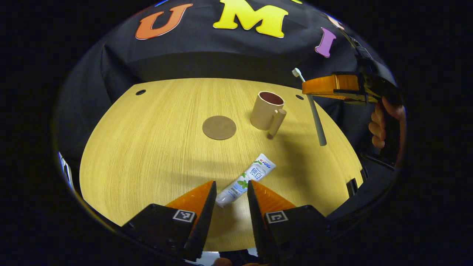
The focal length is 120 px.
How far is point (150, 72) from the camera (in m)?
0.447
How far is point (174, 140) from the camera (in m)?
0.287
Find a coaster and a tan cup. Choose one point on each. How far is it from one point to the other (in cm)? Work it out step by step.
Coaster: at (219, 126), depth ≈ 35.2 cm
Tan cup: at (268, 113), depth ≈ 32.2 cm
Difference in the image plane ≈ 14.8 cm
Depth difference = 35.2 − 32.2 = 3.0 cm
Total distance = √(difference in the image plane² + depth difference²) = √(14.8² + 3.0²) = 15.1 cm
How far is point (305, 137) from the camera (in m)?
0.382
